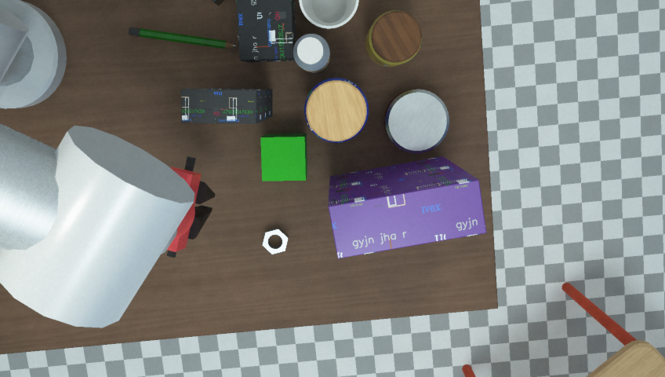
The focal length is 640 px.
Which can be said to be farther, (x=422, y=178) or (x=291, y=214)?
(x=291, y=214)

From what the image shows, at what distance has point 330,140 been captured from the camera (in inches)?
29.60

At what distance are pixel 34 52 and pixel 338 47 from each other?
398 millimetres

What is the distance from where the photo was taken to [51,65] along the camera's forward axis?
83.4cm

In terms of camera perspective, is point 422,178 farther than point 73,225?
Yes

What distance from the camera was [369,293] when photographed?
0.917 metres

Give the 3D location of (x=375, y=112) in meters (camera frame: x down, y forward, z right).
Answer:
(-0.104, 0.877, 0.059)

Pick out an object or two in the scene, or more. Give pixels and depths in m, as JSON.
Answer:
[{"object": "bottle", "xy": [311, 53], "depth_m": 0.734}, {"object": "box", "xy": [404, 206], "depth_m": 0.668}, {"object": "jar", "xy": [394, 38], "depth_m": 0.751}, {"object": "can", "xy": [416, 121], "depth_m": 0.843}]

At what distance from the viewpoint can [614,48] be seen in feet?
5.768

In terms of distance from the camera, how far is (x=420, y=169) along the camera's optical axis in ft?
2.639

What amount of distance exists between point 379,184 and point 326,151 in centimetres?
15.7

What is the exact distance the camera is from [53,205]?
45.7cm

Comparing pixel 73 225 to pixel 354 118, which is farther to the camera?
pixel 354 118

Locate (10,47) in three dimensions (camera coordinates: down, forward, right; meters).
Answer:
(-0.160, 0.727, -0.366)

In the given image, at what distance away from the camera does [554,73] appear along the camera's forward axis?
1769 millimetres

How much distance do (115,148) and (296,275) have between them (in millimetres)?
448

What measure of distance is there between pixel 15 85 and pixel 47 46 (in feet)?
0.221

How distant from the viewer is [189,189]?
20.89 inches
